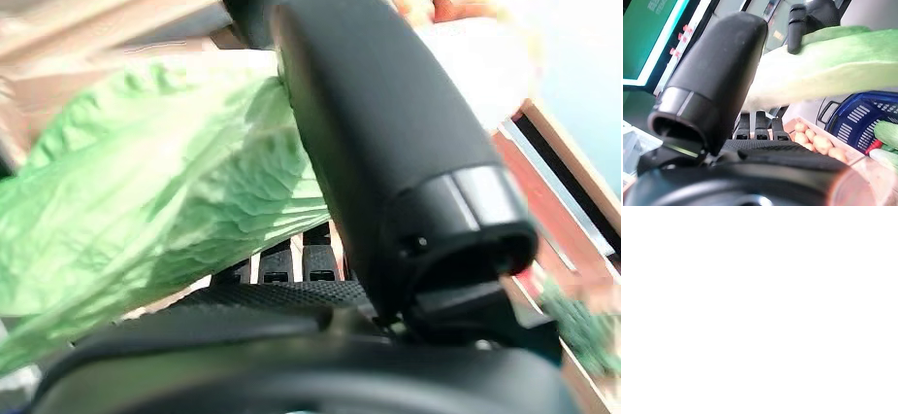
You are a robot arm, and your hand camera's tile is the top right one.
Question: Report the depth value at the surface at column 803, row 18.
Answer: 16.6 cm

